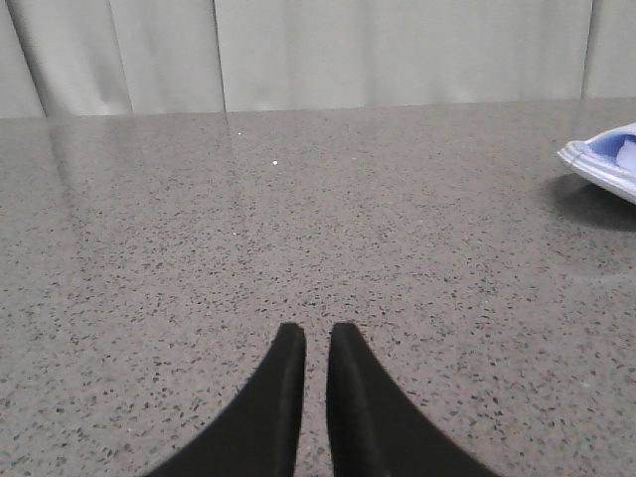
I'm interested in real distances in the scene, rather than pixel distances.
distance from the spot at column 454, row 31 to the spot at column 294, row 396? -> 0.584 m
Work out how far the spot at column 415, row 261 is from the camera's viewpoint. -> 0.287 m
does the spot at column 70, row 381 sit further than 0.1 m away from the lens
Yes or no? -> Yes
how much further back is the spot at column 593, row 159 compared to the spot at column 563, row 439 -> 0.125 m
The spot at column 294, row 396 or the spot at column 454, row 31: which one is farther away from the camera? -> The spot at column 454, row 31
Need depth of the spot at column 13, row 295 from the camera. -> 0.275 m
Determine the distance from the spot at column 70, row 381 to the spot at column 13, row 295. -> 0.091 m
